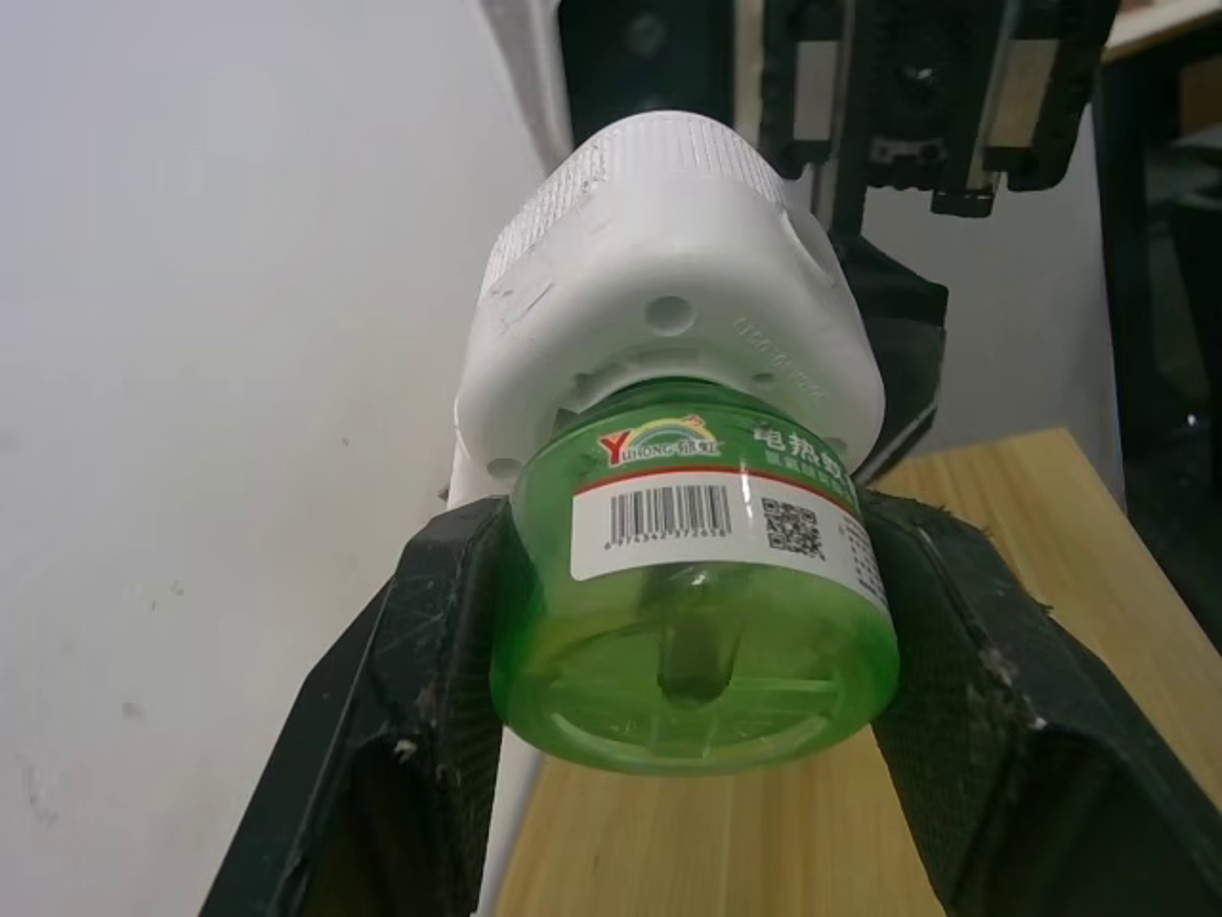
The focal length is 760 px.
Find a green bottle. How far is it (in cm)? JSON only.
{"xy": [694, 625], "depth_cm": 6.9}
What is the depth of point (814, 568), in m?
0.069
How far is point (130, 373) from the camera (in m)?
0.239
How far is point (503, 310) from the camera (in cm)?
9.3
